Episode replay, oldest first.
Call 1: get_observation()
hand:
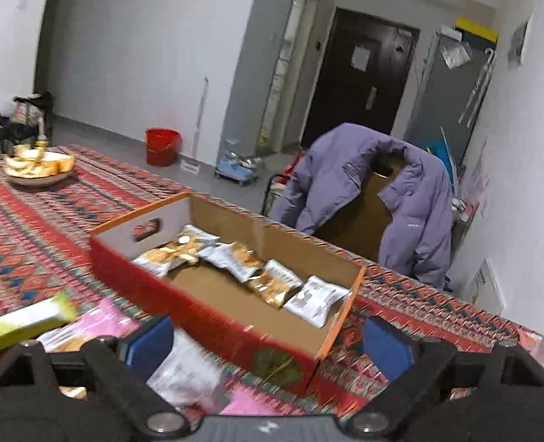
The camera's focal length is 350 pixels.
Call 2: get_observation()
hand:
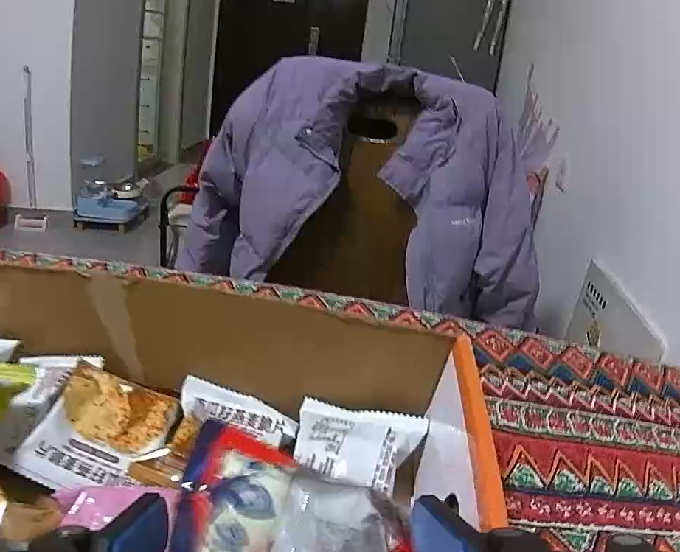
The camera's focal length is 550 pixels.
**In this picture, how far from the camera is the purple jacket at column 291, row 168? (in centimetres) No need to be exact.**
97 centimeters

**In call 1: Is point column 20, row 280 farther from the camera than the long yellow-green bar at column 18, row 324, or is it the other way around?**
point column 20, row 280

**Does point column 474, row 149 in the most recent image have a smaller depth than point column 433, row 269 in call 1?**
yes

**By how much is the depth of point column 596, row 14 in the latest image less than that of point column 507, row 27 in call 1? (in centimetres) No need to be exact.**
57 centimeters

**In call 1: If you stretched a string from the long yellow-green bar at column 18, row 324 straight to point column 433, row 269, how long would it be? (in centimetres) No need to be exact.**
122 centimeters

